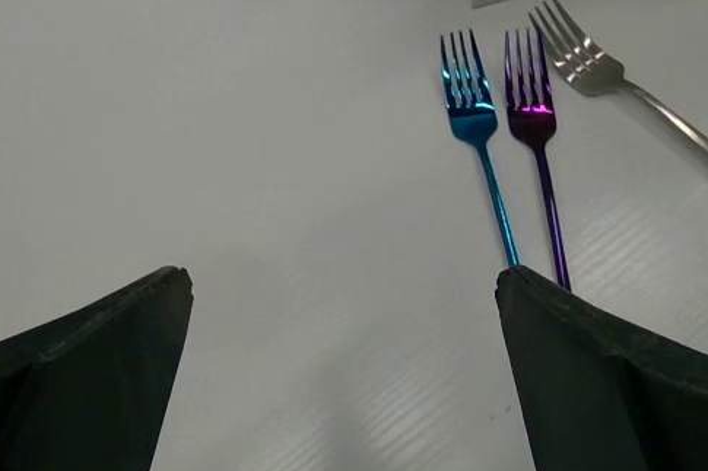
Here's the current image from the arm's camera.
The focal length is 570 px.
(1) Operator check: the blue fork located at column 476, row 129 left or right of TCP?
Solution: Right.
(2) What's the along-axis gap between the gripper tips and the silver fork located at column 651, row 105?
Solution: 140 millimeters.
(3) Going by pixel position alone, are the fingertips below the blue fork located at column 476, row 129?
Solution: Yes.
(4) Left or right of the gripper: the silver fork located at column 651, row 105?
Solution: Right.
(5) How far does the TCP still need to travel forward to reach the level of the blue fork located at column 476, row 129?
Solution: 136 millimeters.
